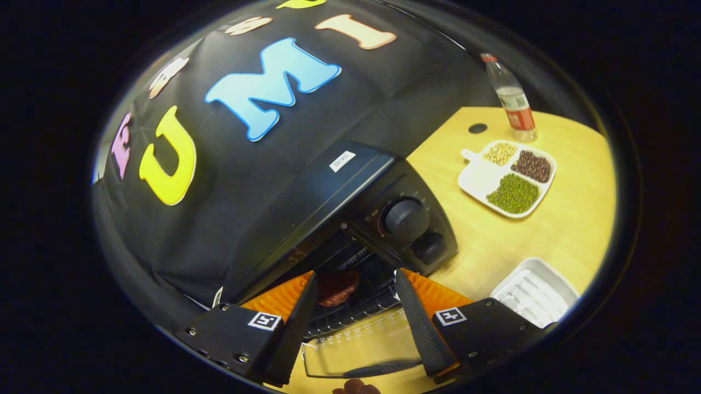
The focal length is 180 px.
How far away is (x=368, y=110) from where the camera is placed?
0.413 metres

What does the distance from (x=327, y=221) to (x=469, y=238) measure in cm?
20.7

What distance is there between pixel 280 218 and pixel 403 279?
0.527ft

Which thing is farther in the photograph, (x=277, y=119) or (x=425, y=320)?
(x=277, y=119)

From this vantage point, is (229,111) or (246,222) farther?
(246,222)

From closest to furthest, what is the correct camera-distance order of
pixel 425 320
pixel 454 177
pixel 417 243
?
pixel 425 320 < pixel 417 243 < pixel 454 177

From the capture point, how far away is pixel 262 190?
0.432m

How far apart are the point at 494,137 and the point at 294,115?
48.2cm

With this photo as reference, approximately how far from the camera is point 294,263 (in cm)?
13.9

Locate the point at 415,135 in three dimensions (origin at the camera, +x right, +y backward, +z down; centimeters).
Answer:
(18.2, -44.4, -20.7)

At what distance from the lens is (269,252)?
0.160 m

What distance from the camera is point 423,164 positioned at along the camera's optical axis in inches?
15.32

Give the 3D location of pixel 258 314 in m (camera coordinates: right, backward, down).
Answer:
(-0.047, -0.061, 0.065)

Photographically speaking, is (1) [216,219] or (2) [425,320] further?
(1) [216,219]

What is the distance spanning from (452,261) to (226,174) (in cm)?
55.3

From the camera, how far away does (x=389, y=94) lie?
0.401 m

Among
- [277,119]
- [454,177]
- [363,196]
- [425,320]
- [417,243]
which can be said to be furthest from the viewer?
[277,119]

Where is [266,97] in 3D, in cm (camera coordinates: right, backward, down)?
(-22.6, -35.0, -31.3)

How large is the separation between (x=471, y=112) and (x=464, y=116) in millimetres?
35

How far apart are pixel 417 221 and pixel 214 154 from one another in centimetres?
52.2

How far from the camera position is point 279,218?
209 millimetres

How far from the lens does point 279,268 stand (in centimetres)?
14.0

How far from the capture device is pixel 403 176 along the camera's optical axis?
0.127m
